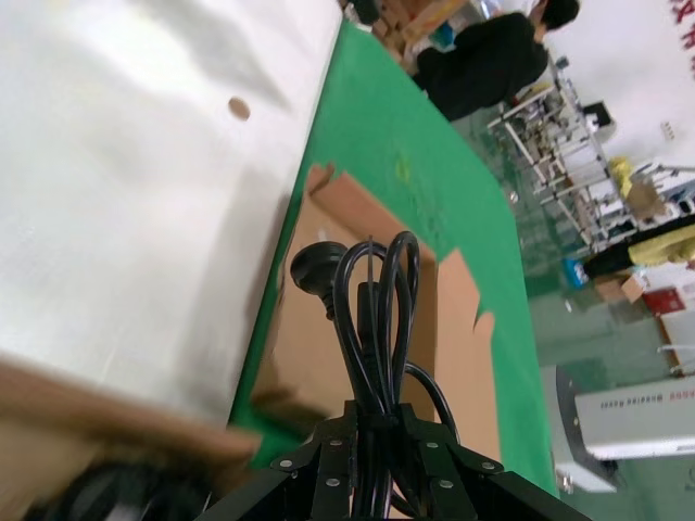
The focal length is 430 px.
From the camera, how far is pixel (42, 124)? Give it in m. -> approx. 0.300 m
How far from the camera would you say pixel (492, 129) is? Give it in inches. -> approx. 177.3 in
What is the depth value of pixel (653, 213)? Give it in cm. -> approx. 457.7 cm
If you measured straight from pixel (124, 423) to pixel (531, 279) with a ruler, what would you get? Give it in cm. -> approx. 375.2 cm
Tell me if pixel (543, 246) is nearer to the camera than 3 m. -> no
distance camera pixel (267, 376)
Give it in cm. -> approx. 30.9 cm
